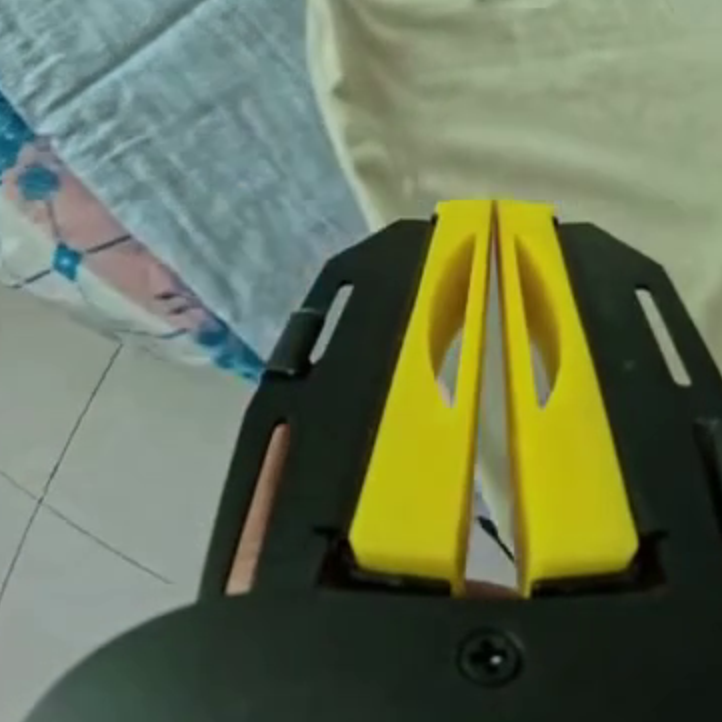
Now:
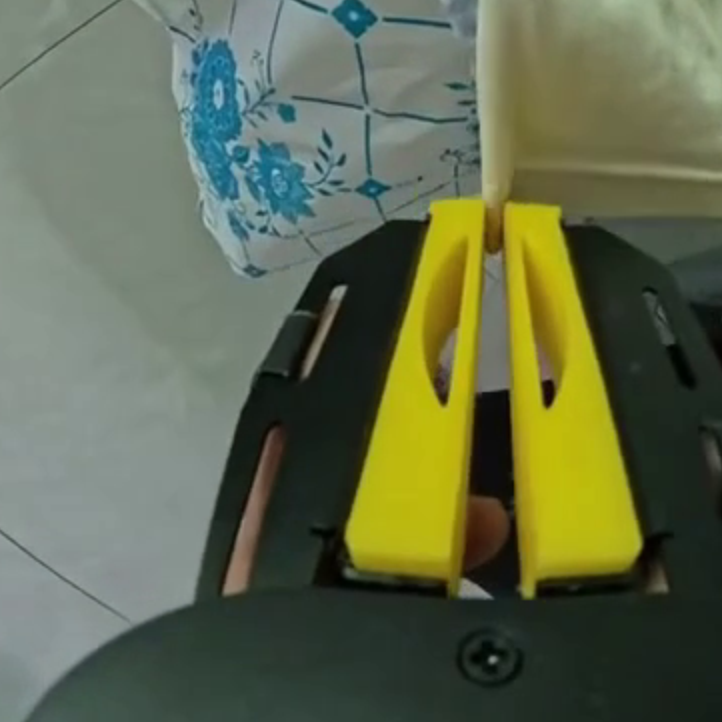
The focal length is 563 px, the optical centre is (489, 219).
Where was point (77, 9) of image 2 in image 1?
hidden
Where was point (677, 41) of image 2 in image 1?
hidden
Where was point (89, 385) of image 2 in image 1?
hidden
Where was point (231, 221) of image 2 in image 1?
hidden
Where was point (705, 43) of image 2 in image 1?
hidden
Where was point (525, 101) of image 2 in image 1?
hidden
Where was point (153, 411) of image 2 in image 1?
hidden
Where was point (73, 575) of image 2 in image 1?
hidden
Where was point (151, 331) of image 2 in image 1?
hidden
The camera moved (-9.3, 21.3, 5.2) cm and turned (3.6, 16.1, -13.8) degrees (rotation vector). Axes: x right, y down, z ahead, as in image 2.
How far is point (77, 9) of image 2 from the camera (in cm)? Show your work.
Match in image 1: hidden, so can't triangulate
Depth ≈ 86.9 cm
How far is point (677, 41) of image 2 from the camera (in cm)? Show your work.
Match in image 1: hidden, so can't triangulate
Depth ≈ 22.2 cm
